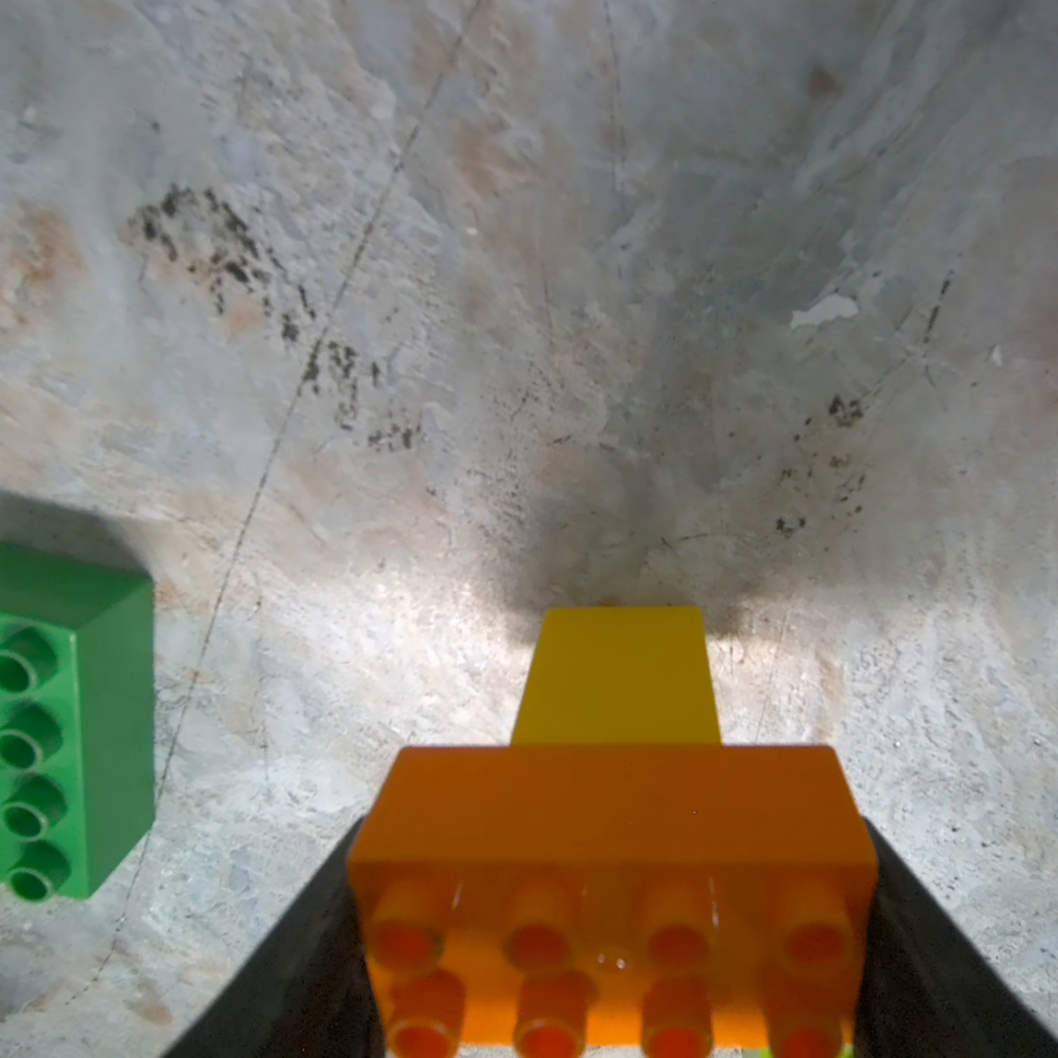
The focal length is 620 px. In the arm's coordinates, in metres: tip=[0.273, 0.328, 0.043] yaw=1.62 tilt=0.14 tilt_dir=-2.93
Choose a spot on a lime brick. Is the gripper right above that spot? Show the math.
Lime brick: at (22, 637)
Going straight down, the gripper lands at: (621, 852)
Error right in the image ~ -0.105 m
Error up in the image ~ 0.021 m
Image right, in the arm's axes = (cos(yaw), sin(yaw)) = (cos(1.62), sin(1.62)) = (-0.049, 0.999)
Image up, in the arm's axes = (-sin(yaw), cos(yaw)) = (-0.999, -0.049)
Move = error right * image right + error up * image up = -0.105 * (-0.049, 0.999) + 0.021 * (-0.999, -0.049) = (-0.016, -0.106) m
Target = tip + move = (0.273, 0.328) + (-0.016, -0.106) = (0.257, 0.222) m
Length of the move = sqrt((-0.016)**2 + (-0.106)**2) = 0.107 m
Lined up (within 0.02 m)? 0.107 >= 0.02, so no
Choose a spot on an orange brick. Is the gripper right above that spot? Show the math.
Orange brick: at (598, 894)
Going straight down, the gripper lands at: (621, 852)
Error right in the image ~ -0.002 m
Error up in the image ~ 0.014 m, ignoring height (the point only appears below the landing spot because of the viewpoint)
Image right, in the arm's axes = (cos(yaw), sin(yaw)) = (cos(1.62), sin(1.62)) = (-0.049, 0.999)
Image up, in the arm's axes = (-sin(yaw), cos(yaw)) = (-0.999, -0.049)
Move = error right * image right + error up * image up = -0.002 * (-0.049, 0.999) + 0.014 * (-0.999, -0.049) = (-0.014, -0.003) m
Target = tip + move = (0.273, 0.328) + (-0.014, -0.003) = (0.259, 0.325) m
Length of the move = sqrt((-0.014)**2 + (-0.003)**2) = 0.014 m
Lined up (within 0.02 m)? 0.014 < 0.02, so yes
